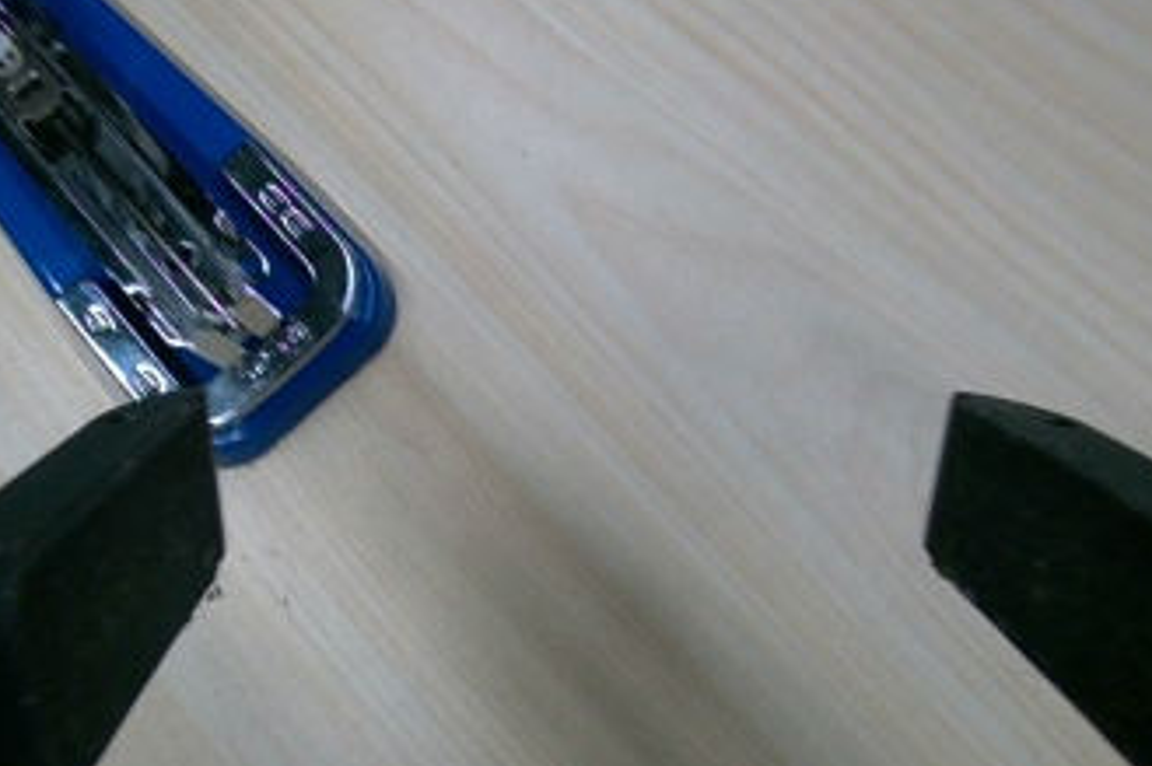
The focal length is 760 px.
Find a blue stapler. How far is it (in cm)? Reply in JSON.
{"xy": [211, 278], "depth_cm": 15.7}
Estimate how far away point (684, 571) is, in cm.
15.3
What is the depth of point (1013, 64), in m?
0.177
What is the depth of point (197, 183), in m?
0.163
